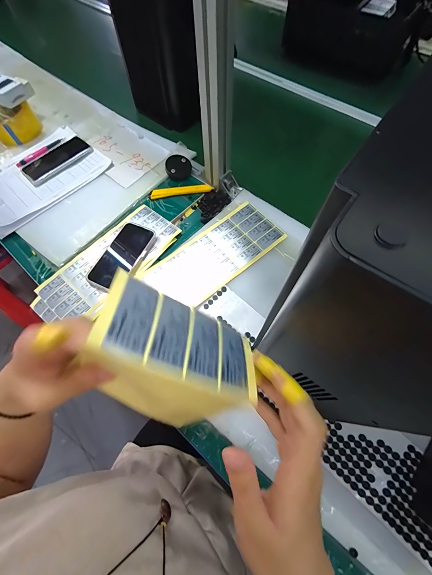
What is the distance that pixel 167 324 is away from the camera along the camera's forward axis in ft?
0.55

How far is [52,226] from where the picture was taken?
1.914ft

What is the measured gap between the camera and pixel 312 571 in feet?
0.57

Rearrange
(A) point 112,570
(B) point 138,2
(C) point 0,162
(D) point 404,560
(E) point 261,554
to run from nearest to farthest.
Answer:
(E) point 261,554, (A) point 112,570, (D) point 404,560, (B) point 138,2, (C) point 0,162

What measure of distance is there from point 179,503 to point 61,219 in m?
0.59

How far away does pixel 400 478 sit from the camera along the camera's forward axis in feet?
1.14

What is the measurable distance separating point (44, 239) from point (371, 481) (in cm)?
74.7

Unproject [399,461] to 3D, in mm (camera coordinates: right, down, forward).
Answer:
(253, 239, 356)

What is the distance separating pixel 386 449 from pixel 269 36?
5.392 feet

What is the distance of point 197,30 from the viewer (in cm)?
35.4

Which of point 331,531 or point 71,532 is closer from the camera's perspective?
point 71,532

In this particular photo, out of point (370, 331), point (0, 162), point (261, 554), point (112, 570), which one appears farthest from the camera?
point (0, 162)

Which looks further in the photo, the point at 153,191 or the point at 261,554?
the point at 153,191

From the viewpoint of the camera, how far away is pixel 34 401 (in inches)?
7.60

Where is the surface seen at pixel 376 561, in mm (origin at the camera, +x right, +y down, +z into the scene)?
(198, 338, 319)

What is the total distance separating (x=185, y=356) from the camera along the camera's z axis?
166mm

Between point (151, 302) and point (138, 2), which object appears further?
point (138, 2)

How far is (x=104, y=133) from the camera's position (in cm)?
66.4

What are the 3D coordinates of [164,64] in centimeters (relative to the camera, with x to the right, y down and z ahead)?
(-11.7, -50.8, 58.9)

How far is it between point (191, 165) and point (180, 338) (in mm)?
544

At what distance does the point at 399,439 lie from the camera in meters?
0.37

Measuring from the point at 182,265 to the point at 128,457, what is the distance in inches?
14.97

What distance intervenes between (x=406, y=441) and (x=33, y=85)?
4.024ft
